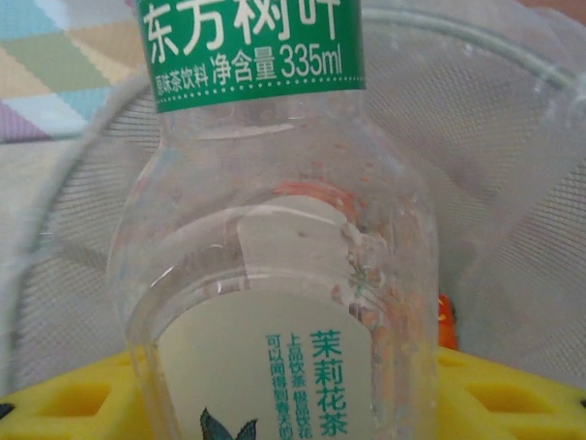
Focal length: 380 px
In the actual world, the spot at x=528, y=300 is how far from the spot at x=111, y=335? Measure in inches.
8.8 in.
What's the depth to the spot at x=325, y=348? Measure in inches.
2.3 in.
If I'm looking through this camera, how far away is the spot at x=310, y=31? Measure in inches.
2.5 in.
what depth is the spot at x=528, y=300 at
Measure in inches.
8.0 in.
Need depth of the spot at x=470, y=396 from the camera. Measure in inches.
2.5 in.
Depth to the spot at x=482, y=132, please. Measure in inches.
7.5 in.
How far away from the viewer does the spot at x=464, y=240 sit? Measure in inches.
9.9 in.
